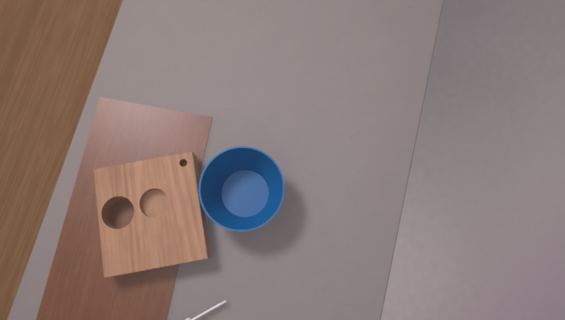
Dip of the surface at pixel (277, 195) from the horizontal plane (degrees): 70°
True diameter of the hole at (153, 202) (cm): 5 cm
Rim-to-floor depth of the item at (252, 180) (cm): 6 cm
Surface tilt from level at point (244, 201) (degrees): 0°
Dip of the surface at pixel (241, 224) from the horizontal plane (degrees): 68°
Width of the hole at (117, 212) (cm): 5 cm
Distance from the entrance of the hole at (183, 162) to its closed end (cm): 2 cm
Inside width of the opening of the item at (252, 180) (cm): 13 cm
